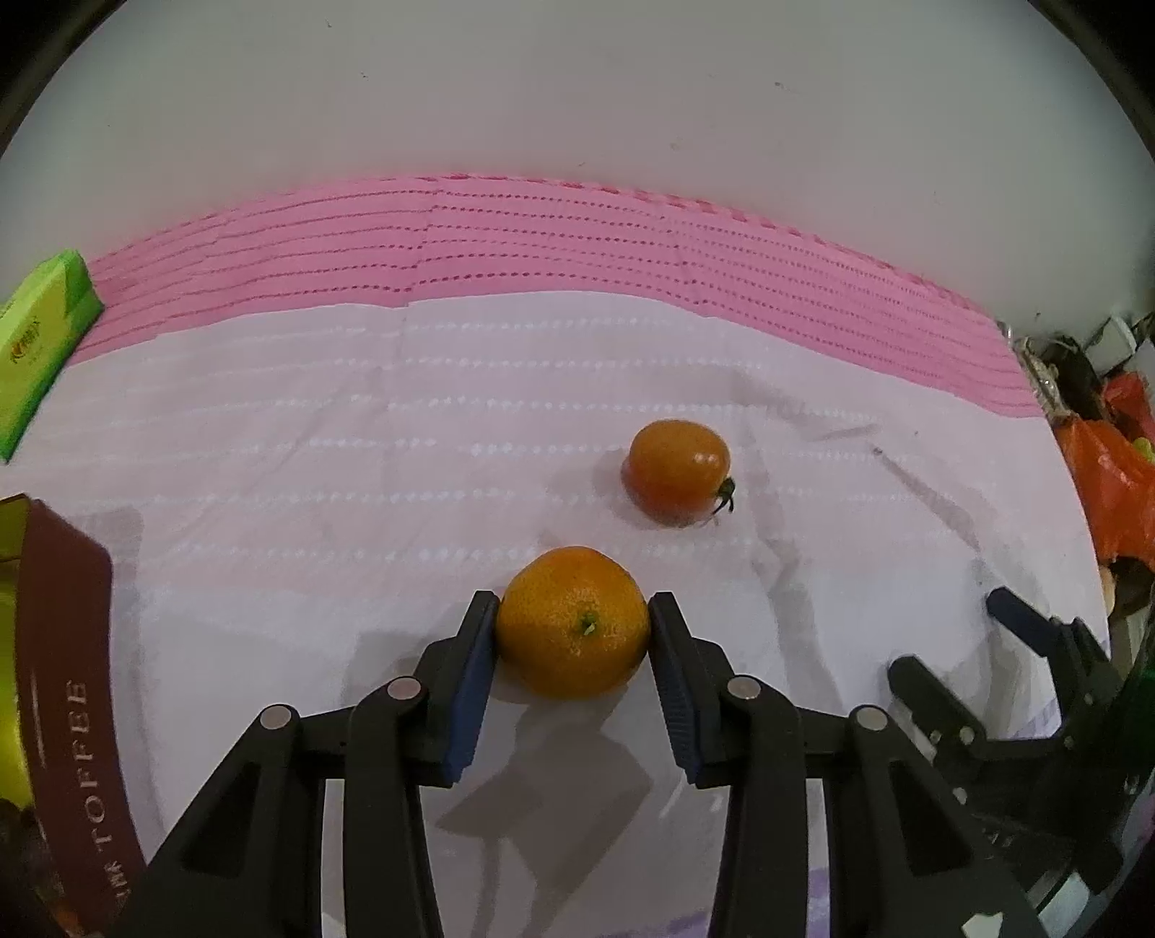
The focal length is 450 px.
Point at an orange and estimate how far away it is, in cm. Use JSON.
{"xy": [571, 617], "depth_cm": 9.4}
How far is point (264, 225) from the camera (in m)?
0.197
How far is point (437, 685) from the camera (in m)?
0.074
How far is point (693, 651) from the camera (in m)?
0.085
